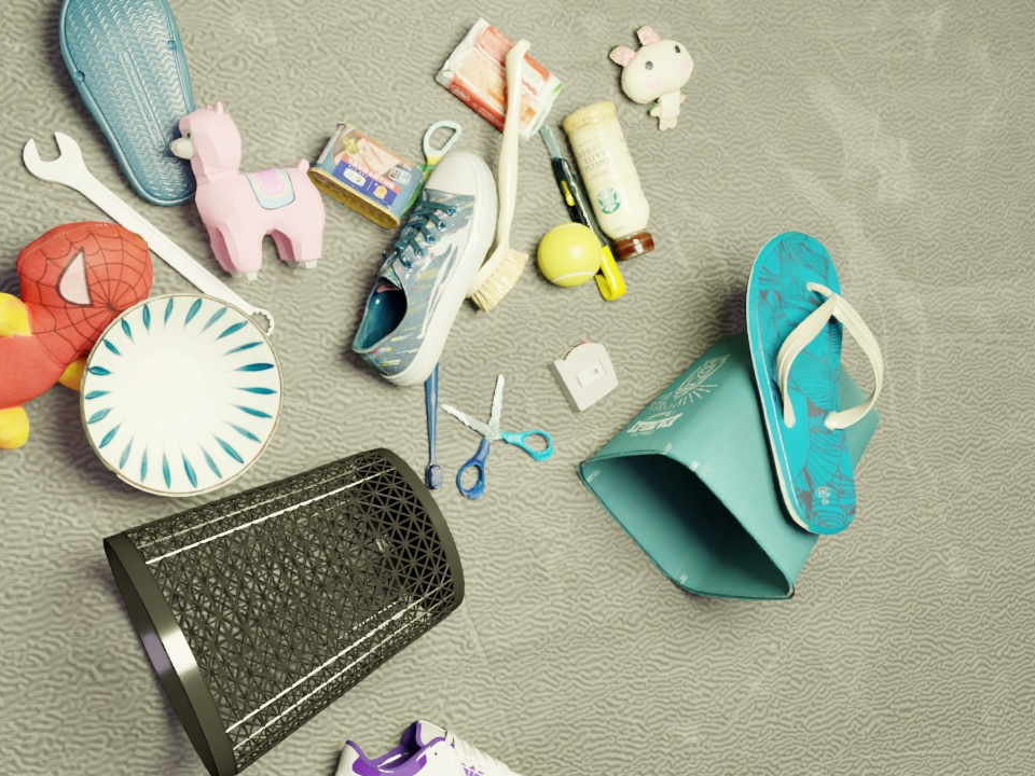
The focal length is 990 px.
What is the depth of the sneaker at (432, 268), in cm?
93.5
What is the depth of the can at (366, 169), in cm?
95.4
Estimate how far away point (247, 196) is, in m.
0.866
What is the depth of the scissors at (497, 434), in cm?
100.0
